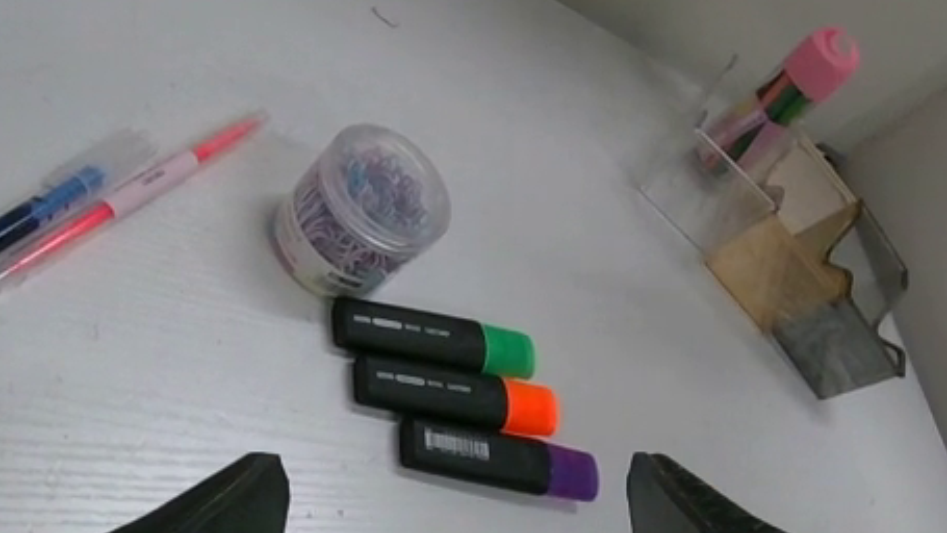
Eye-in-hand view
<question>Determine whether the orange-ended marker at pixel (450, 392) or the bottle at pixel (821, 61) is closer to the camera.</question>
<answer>orange-ended marker</answer>
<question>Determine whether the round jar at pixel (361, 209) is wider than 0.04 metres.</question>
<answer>Yes</answer>
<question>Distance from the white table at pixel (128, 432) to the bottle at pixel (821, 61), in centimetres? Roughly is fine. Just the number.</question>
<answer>51</answer>
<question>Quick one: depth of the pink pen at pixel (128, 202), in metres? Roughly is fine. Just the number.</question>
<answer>0.31</answer>
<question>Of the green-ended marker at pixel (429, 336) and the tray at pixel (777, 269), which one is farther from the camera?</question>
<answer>tray</answer>
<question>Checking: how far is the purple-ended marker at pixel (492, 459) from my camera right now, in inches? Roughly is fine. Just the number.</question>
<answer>14</answer>
